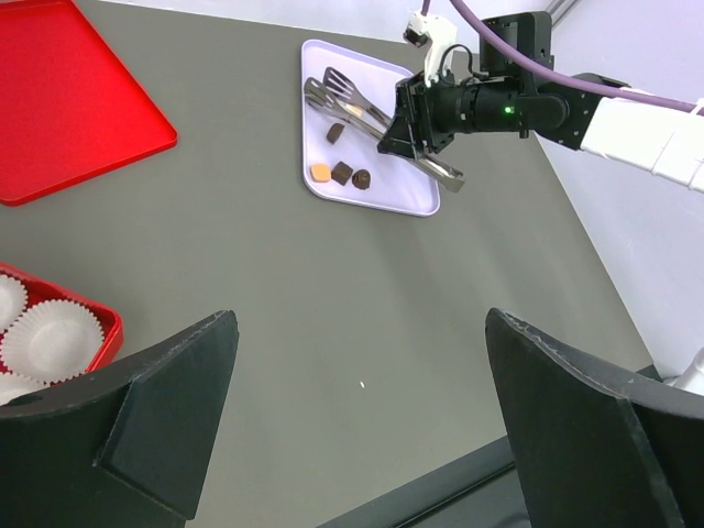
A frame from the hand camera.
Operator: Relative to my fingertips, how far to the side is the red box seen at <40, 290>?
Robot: 28.8 centimeters to the left
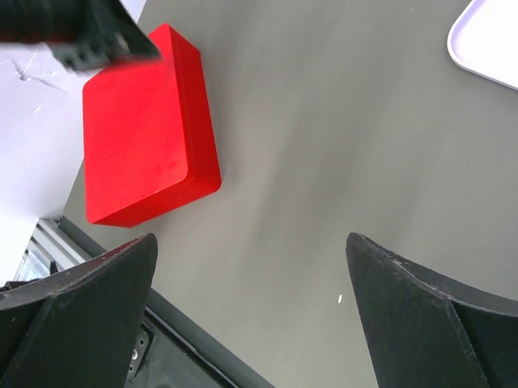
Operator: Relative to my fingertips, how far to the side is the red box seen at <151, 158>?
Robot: 13.4 centimeters to the left
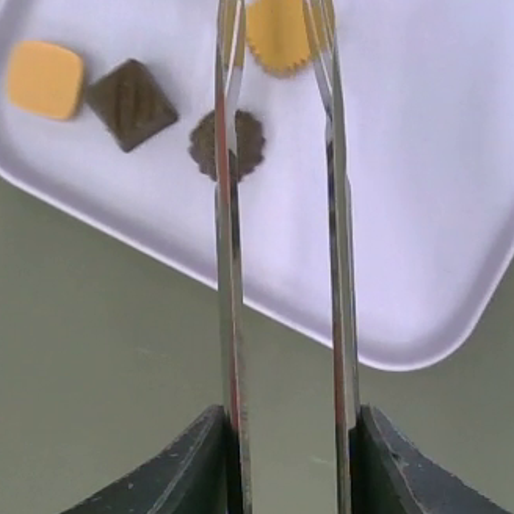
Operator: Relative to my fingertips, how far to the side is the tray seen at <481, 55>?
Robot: 7.5 centimeters to the right
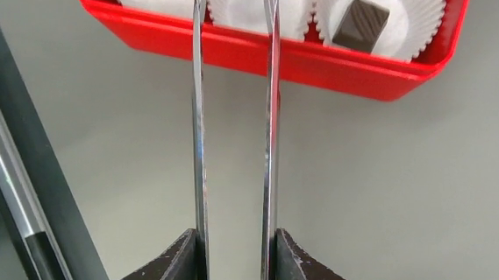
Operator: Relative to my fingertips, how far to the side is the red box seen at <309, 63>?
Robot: 3.9 centimeters to the right
